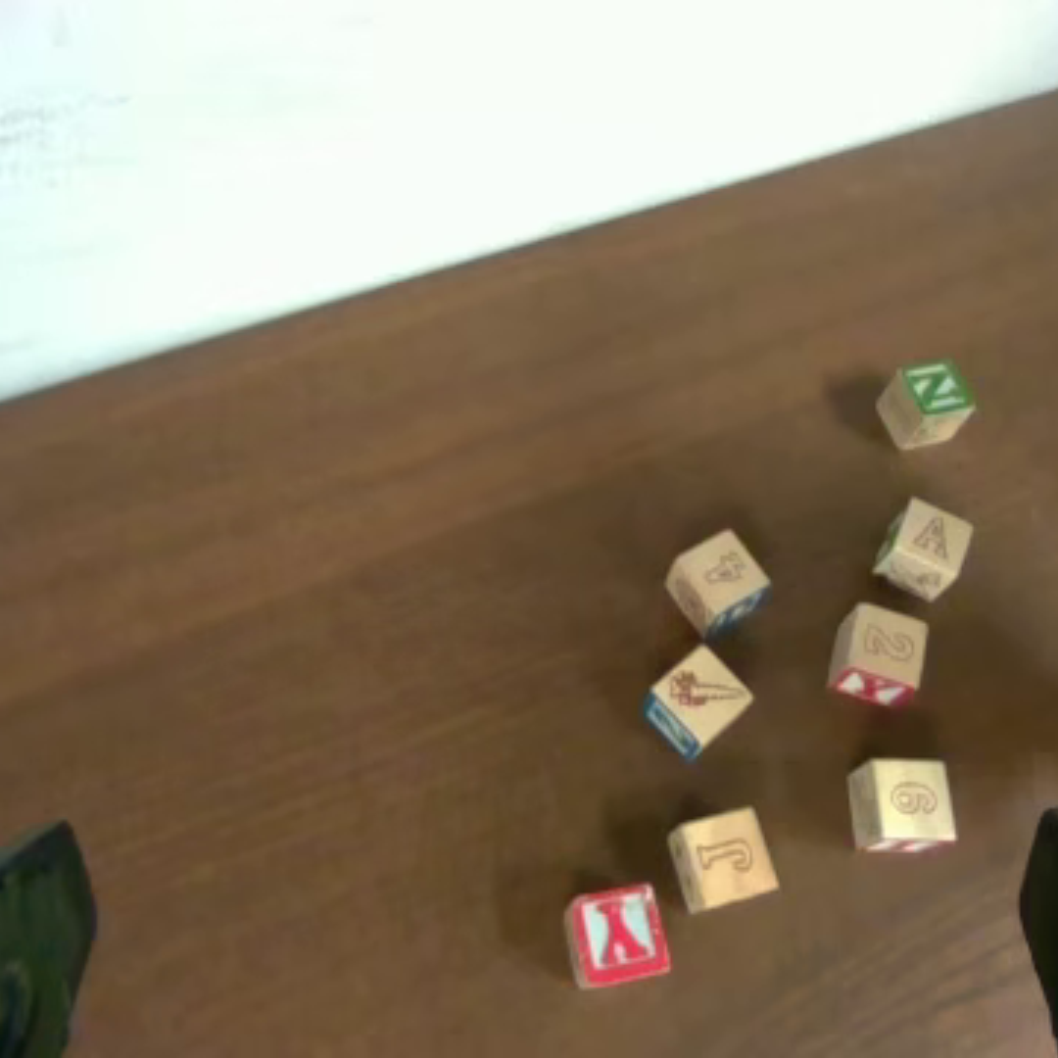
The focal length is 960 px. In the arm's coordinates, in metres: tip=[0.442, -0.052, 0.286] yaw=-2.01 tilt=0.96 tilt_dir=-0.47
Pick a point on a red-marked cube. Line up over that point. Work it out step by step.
Red-marked cube: at (615, 936)
Where the gripper would land: (513, 1004)
Gap right in the image ≈ 0.035 m
Gap up in the image ≈ 0.022 m
Image right, in the arm's axes = (cos(yaw), sin(yaw)) = (cos(-2.01), sin(-2.01)) = (-0.425, -0.905)
Image up, in the arm's axes = (-sin(yaw), cos(yaw)) = (0.905, -0.425)
Move = gap right · image right + gap up · image up = 0.035 · (-0.425, -0.905) + 0.022 · (0.905, -0.425) = (0.005, -0.041) m
New position = tip + move = (0.442, -0.052) + (0.005, -0.041) = (0.447, -0.093) m
Distance to move = √(0.005² + (-0.041)²) = 0.041 m
Lined up to begin with (within 0.02 m)? 0.041 ≥ 0.02, so no
